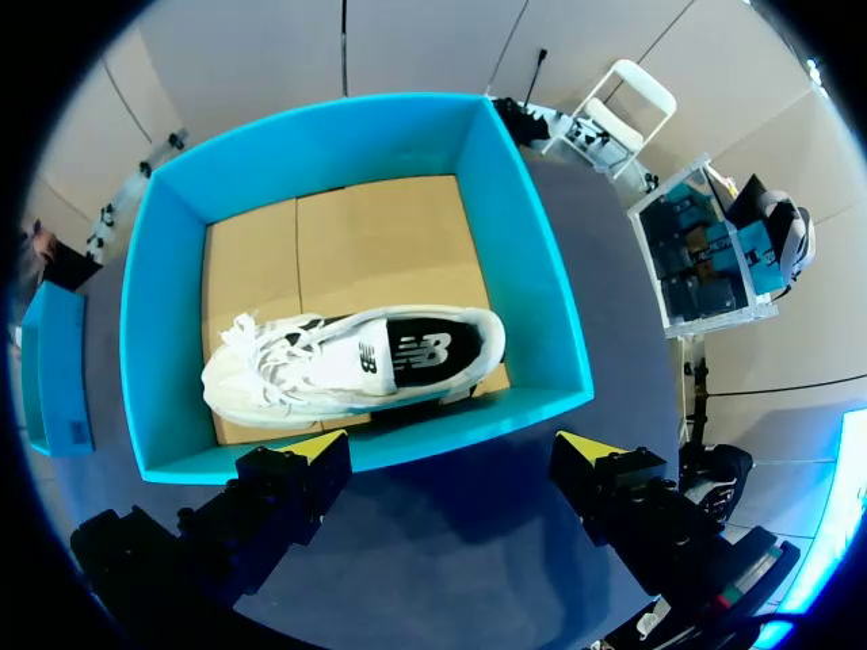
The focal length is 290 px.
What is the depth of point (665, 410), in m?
0.372
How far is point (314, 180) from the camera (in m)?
0.278
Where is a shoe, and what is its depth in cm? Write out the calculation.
Position in the image: (290, 373)
Edge pixels: (351, 315), (356, 413)
Apparent size = sqrt((356 - 351)**2 + (413 - 315)**2) = 98 px
Physical size ~ 6.9 cm
Distance = focal length * physical size / apparent size = 290 * 6.9 / 98 = 20.4 cm
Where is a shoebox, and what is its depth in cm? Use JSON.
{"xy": [241, 176], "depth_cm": 21.5}
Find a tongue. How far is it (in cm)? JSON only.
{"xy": [354, 362], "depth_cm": 19.0}
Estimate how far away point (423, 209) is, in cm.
32.6
